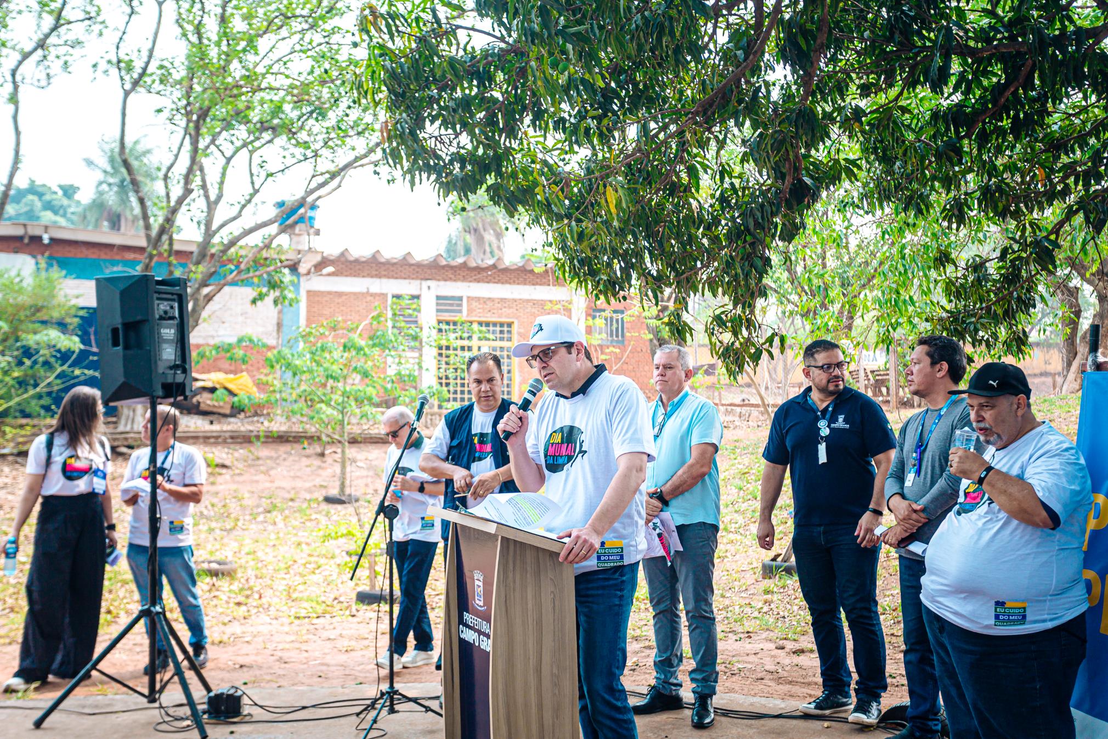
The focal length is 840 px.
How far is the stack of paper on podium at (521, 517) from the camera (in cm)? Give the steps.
Edges: (469, 511), (554, 535)
Actual size: about 36.1 cm
Apparent size = sqrt((554 - 469)^2 + (535 - 511)^2) = 88 px
Depth = focal length * actual size / apparent size = 840 * 36.1 / 88 = 344.6 cm
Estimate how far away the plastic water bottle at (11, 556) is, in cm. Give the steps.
Edges: (12, 536), (8, 576)
Actual size: about 29.1 cm
Apparent size = sqrt((12 - 8)^2 + (576 - 536)^2) = 40 px
Depth = focal length * actual size / apparent size = 840 * 29.1 / 40 = 611.1 cm
